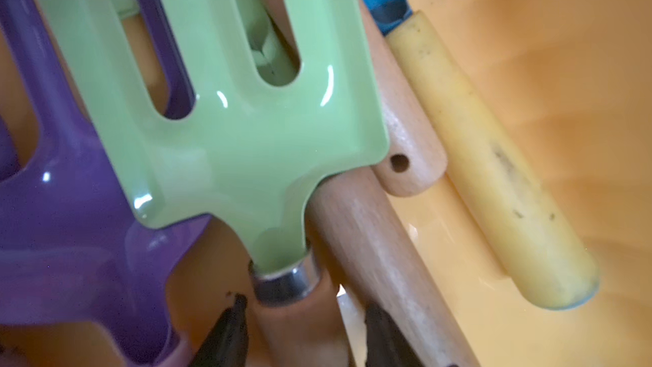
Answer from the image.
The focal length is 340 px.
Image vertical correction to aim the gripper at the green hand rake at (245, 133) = Up.
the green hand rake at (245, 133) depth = 8.0 centimetres.
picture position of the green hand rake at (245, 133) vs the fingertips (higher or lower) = Higher.
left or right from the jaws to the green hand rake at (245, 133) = Left.
